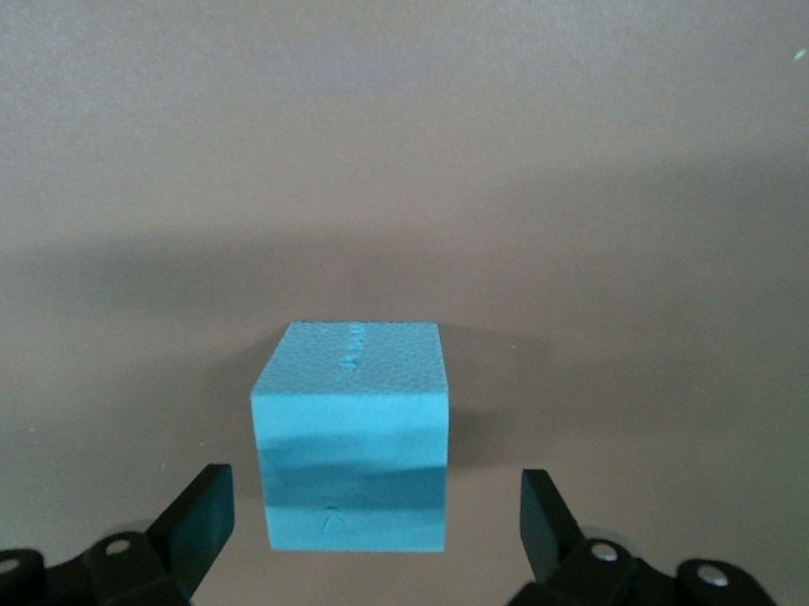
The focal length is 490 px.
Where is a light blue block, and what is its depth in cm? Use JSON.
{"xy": [355, 436], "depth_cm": 14.1}
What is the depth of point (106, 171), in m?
0.174
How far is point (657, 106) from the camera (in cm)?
16.6
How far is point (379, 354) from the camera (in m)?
0.166
